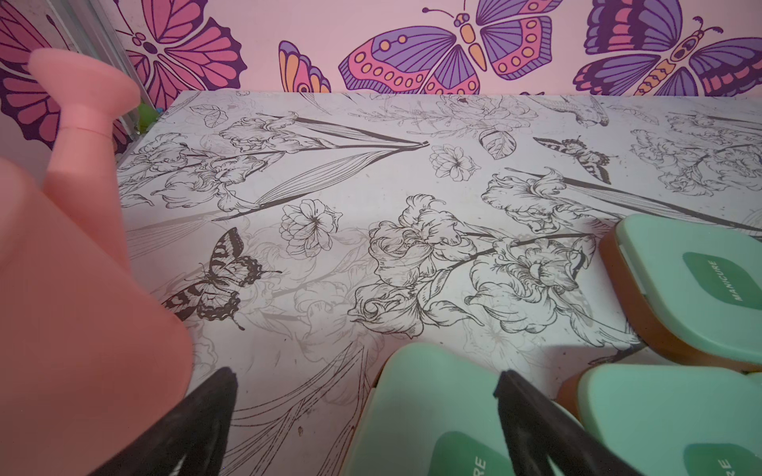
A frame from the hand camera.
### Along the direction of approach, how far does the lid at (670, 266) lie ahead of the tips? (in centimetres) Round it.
about 10 centimetres

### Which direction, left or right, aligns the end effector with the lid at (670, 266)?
right

